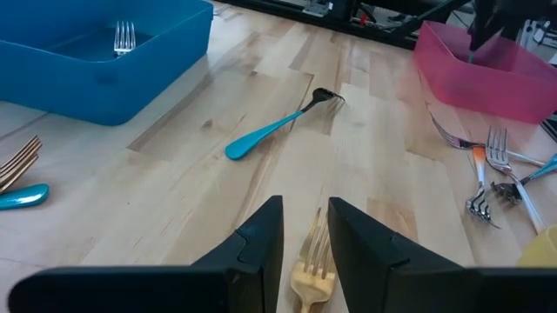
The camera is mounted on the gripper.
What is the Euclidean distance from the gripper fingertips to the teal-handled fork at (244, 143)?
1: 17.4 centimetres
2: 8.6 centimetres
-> 1: 17.4 centimetres
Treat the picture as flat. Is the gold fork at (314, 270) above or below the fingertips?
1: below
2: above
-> 1: below
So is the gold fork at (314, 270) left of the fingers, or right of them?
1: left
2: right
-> 2: right
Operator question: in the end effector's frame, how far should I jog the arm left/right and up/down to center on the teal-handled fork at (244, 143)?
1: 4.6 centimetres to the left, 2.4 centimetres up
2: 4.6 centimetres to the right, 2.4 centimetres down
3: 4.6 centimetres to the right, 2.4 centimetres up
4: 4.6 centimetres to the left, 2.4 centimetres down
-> 4: 4.6 centimetres to the left, 2.4 centimetres down
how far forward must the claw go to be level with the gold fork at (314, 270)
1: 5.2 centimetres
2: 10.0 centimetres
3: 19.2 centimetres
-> 1: 5.2 centimetres
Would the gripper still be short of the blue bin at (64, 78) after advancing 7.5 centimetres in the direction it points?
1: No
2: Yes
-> 2: Yes
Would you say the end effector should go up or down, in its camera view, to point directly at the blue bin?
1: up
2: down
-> 1: up
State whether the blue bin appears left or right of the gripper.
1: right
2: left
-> 2: left
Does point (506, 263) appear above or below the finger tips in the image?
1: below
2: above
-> 1: below
